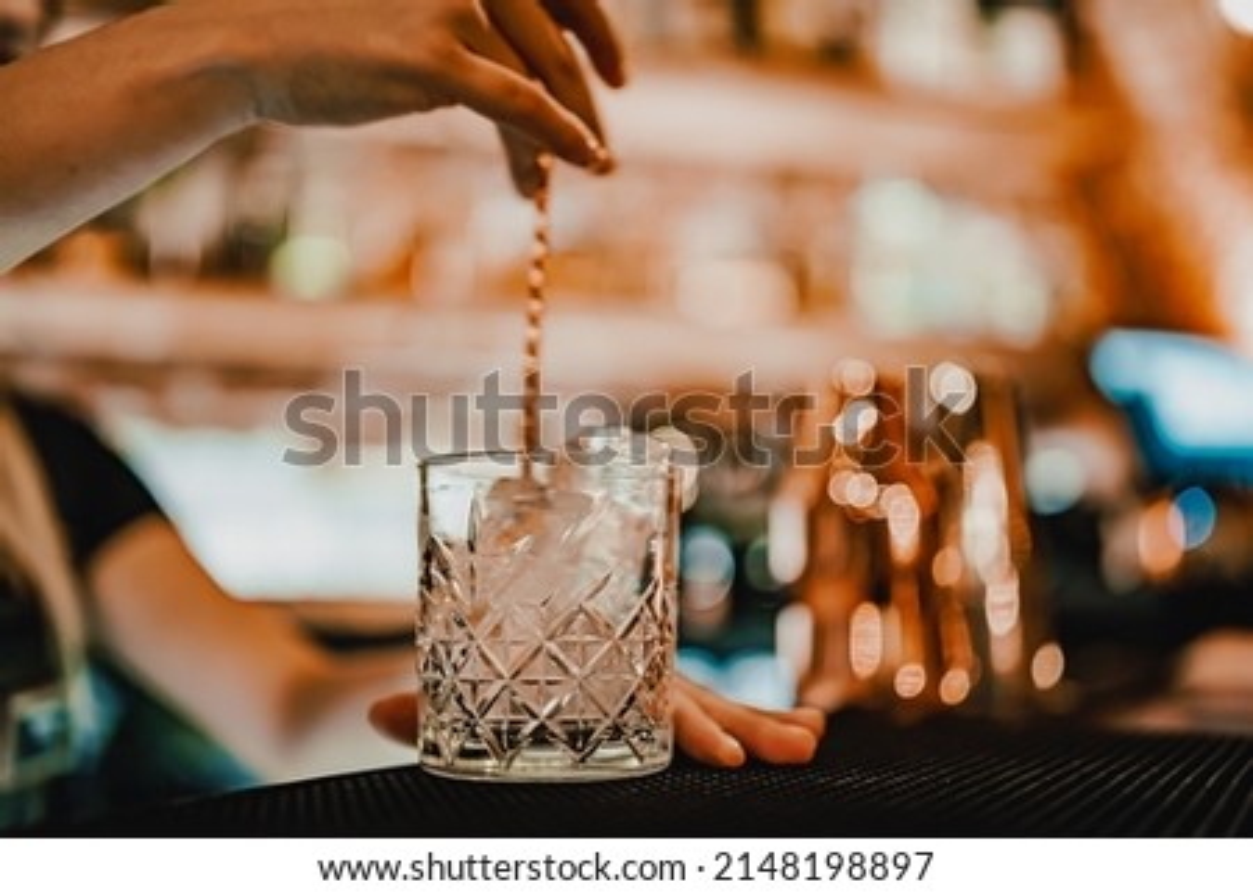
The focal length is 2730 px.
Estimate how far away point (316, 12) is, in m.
0.964
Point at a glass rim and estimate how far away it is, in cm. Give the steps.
Location: (549, 458)
Opposite edges: (416, 460), (672, 458)
Size in the image = sqrt((672 - 416)^2 + (460 - 458)^2) = 256 px
Real size ≈ 9.0 cm
Depth = focal length * real size / size in the image = 2730 * 9.0 / 256 = 96.0 cm
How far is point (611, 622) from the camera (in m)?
0.925
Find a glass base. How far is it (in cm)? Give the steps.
Location: (547, 764)
Opposite edges: (421, 767), (669, 764)
Size in the image = sqrt((669 - 421)^2 + (767 - 764)^2) = 248 px
Real size ≈ 8.2 cm
Depth = focal length * real size / size in the image = 2730 * 8.2 / 248 = 90.3 cm
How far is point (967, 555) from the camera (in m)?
1.348
